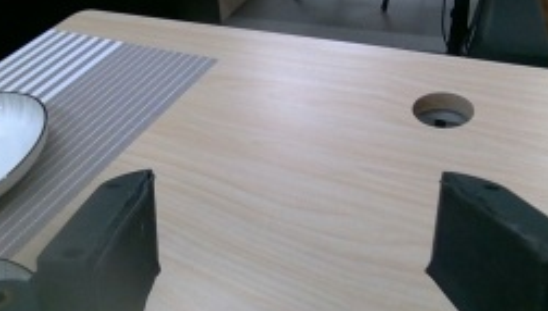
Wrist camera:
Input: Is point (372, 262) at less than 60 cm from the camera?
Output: yes
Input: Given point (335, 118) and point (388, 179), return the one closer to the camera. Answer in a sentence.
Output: Point (388, 179) is in front.
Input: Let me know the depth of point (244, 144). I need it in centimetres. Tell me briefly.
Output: Approximately 41.4 cm.
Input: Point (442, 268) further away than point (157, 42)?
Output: no
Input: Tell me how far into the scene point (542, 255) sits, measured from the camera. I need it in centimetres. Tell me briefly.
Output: 6.8 cm or so.
